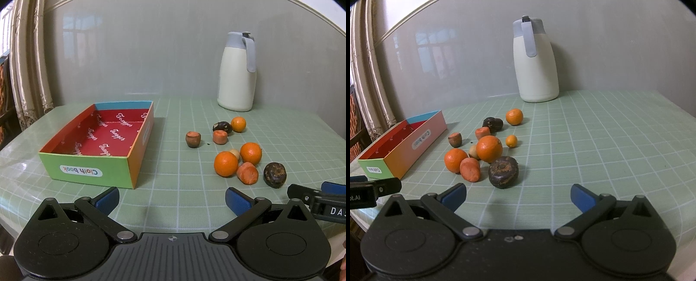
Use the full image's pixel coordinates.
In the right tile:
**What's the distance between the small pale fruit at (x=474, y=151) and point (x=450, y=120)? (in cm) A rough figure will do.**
It's about 30 cm.

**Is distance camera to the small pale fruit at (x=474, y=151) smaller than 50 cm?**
Yes

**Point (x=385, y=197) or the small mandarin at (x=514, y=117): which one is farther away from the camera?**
That's the small mandarin at (x=514, y=117).

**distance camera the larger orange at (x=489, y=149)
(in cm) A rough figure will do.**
Estimated at 23 cm.

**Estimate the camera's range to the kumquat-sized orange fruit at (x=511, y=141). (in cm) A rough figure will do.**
Close to 27 cm.

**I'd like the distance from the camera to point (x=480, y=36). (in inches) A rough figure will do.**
Somewhere near 19 in.

